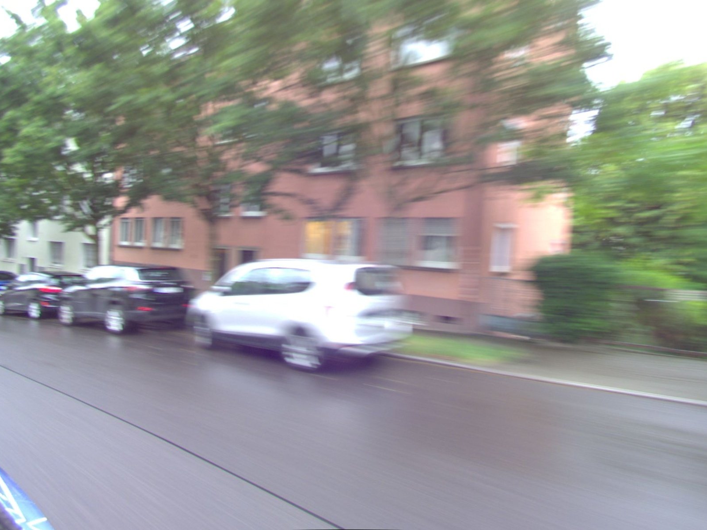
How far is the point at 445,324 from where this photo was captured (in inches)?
480

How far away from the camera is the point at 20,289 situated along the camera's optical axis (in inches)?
552

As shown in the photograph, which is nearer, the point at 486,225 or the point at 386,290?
the point at 386,290

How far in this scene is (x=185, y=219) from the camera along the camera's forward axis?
1943 centimetres

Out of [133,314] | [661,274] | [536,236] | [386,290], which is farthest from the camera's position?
[536,236]

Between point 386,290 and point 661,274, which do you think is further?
point 661,274

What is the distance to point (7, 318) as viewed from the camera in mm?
14457

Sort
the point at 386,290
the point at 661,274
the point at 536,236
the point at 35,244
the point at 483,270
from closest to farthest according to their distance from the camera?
the point at 386,290, the point at 483,270, the point at 661,274, the point at 536,236, the point at 35,244

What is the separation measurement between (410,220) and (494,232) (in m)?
2.43

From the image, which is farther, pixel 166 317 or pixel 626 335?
pixel 626 335

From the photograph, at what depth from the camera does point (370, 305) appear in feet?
21.1

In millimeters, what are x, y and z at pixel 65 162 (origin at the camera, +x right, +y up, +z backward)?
(-10653, 3693, -16203)

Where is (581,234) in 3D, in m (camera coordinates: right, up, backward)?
(12.48, 1.65, -24.24)

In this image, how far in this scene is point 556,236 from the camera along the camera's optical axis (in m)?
18.5

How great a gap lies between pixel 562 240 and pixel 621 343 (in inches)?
424

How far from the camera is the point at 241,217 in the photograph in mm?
17155

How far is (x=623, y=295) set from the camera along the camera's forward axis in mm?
10284

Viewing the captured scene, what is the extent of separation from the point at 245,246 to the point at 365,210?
225 inches

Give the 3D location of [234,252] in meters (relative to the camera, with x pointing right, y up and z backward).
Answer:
(-4.72, 0.47, -17.44)

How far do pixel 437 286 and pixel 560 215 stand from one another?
9.60 metres

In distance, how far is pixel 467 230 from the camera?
11.9 metres

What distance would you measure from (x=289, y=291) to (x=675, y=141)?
32.2 ft

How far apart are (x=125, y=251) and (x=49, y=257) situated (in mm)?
8142
